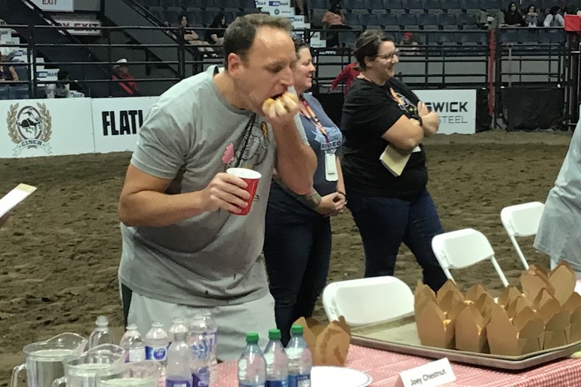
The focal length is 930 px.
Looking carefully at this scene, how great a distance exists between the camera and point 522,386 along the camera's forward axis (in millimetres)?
2449

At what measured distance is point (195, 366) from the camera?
220 cm

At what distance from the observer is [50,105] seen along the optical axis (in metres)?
11.8

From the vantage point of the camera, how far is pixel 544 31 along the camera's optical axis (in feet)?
67.2

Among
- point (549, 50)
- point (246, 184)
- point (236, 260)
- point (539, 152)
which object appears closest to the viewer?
point (246, 184)

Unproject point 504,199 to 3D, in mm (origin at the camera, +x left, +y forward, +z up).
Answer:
(-2094, 9181, -60)

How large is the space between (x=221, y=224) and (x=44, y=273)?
4.10m

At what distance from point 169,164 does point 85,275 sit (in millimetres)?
4054

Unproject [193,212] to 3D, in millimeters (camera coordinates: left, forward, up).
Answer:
(268, 2566, -52)

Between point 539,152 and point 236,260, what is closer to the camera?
point 236,260

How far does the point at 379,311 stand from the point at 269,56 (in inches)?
46.9

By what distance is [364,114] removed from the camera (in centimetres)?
449

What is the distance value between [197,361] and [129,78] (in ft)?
43.8

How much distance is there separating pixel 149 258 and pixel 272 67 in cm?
71

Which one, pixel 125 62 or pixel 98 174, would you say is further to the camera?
pixel 125 62

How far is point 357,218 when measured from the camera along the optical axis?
4653 mm

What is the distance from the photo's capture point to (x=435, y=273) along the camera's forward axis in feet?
15.1

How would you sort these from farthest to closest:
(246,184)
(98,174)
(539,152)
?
(539,152)
(98,174)
(246,184)

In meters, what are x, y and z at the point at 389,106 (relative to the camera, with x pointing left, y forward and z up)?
(-0.47, 4.46, 0.41)

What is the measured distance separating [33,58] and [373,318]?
33.1 feet

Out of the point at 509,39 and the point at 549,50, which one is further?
the point at 509,39

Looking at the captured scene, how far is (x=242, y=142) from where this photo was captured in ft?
8.95

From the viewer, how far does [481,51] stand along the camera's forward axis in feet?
57.1
